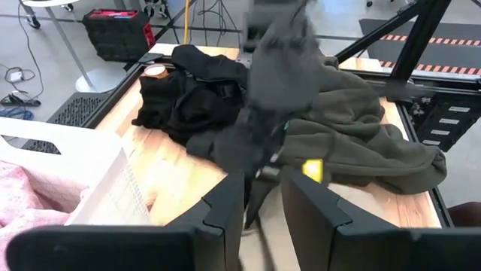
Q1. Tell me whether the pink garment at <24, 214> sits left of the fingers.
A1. Yes.

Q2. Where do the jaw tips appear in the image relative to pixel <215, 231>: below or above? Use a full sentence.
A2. In the image, the jaw tips are above pixel <215, 231>.

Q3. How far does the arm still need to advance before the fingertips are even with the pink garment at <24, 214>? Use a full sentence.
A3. Along where the gripper points, the separation between its tips and the pink garment at <24, 214> is 9.9 cm.

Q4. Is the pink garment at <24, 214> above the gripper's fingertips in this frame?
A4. No.

